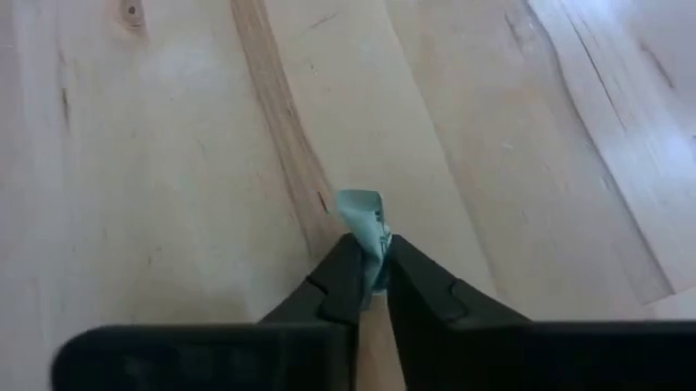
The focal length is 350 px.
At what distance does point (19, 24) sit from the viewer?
4.95 inches

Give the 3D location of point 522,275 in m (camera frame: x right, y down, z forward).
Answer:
(0.057, 0.026, 0.114)

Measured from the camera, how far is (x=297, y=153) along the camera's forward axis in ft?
0.392

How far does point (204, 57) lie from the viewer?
0.126 metres

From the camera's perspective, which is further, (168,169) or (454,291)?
(168,169)

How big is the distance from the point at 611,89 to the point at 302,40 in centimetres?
11.6

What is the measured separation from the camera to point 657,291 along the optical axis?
114mm

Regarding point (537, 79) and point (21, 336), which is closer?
point (21, 336)

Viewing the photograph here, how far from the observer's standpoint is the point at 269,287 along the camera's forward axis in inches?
4.30

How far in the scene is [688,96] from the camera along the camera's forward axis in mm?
131

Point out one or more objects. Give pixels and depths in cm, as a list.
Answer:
- packet (364,222): 10.1 cm

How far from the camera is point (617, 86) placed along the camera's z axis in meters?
0.131

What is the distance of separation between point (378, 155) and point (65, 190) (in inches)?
4.03

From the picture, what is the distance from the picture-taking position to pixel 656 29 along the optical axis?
0.451 feet

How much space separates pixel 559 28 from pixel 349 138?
3.71 inches

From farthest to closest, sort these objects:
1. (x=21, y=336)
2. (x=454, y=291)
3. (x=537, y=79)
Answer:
(x=537, y=79)
(x=21, y=336)
(x=454, y=291)

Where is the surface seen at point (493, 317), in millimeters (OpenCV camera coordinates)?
(25, 21, 60)

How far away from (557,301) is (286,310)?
0.094 metres
